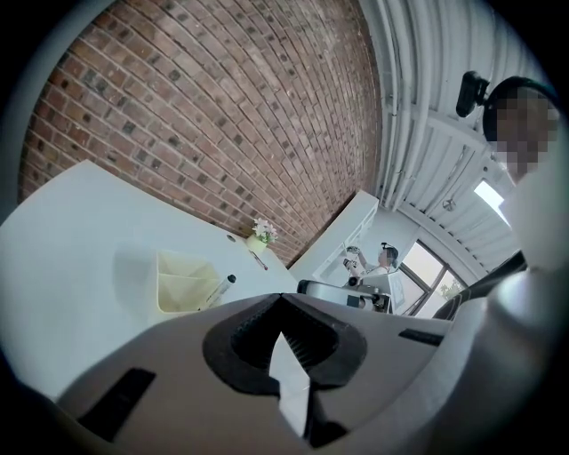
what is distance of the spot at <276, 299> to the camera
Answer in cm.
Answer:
9.9
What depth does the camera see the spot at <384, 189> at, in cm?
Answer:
193.5
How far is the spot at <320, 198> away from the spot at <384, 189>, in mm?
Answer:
1629
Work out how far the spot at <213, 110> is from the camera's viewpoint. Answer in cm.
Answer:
37.9
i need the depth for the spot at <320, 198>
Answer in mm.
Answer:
1173
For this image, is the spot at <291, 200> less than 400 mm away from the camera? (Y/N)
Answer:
N
